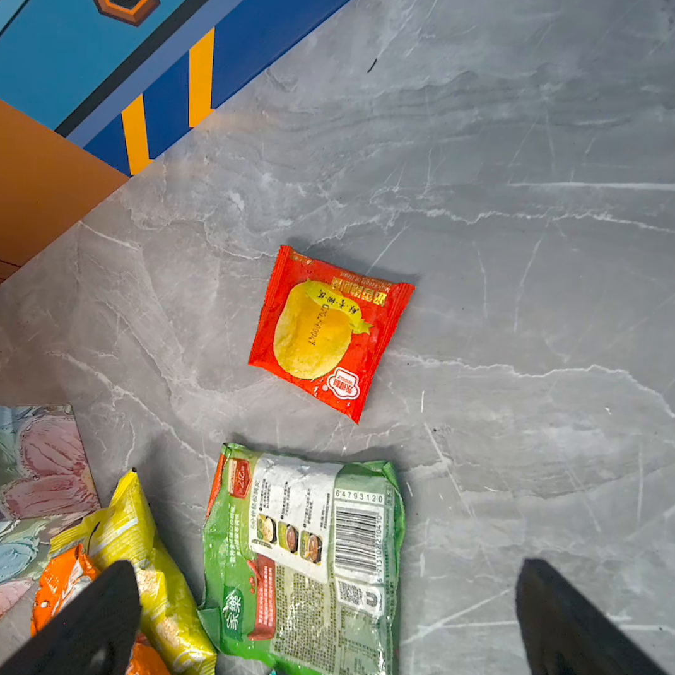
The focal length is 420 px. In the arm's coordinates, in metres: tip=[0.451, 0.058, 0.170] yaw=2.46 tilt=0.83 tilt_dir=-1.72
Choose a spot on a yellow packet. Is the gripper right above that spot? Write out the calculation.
Yellow packet: at (115, 533)
Where the gripper would land: (471, 506)
Error right in the picture ≈ -0.238 m
Error up in the picture ≈ -0.029 m
Picture right, in the arm's axes = (cos(yaw), sin(yaw)) = (cos(2.46), sin(2.46)) = (-0.777, 0.630)
Picture up, in the arm's axes = (-sin(yaw), cos(yaw)) = (-0.630, -0.777)
Move = error right × picture right + error up × picture up = -0.238 × (-0.777, 0.630) + (-0.029) × (-0.630, -0.777) = (0.203, -0.127) m
New position = tip + move = (0.451, 0.058) + (0.203, -0.127) = (0.654, -0.069) m
Distance to move = √(0.203² + (-0.127)²) = 0.239 m
Lined up (within 0.02 m)? 0.239 ≥ 0.02, so no
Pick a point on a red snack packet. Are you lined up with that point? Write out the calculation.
Red snack packet: at (329, 315)
Where the gripper would land: (471, 506)
Error right in the picture ≈ -0.079 m
Error up in the picture ≈ 0.106 m
Picture right, in the arm's axes = (cos(yaw), sin(yaw)) = (cos(2.46), sin(2.46)) = (-0.777, 0.630)
Picture up, in the arm's axes = (-sin(yaw), cos(yaw)) = (-0.630, -0.777)
Move = error right × picture right + error up × picture up = -0.079 × (-0.777, 0.630) + 0.106 × (-0.630, -0.777) = (-0.005, -0.132) m
New position = tip + move = (0.451, 0.058) + (-0.005, -0.132) = (0.446, -0.074) m
Distance to move = √((-0.005)² + (-0.132)²) = 0.132 m
Lined up (within 0.02 m)? 0.132 ≥ 0.02, so no
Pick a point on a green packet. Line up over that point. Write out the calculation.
Green packet: at (304, 522)
Where the gripper would land: (471, 506)
Error right in the picture ≈ -0.095 m
Error up in the picture ≈ -0.014 m
Picture right, in the arm's axes = (cos(yaw), sin(yaw)) = (cos(2.46), sin(2.46)) = (-0.777, 0.630)
Picture up, in the arm's axes = (-sin(yaw), cos(yaw)) = (-0.630, -0.777)
Move = error right × picture right + error up × picture up = -0.095 × (-0.777, 0.630) + (-0.014) × (-0.630, -0.777) = (0.083, -0.049) m
New position = tip + move = (0.451, 0.058) + (0.083, -0.049) = (0.534, 0.009) m
Distance to move = √(0.083² + (-0.049)²) = 0.096 m
Already lined up (within 0.02 m)? 0.096 ≥ 0.02, so no
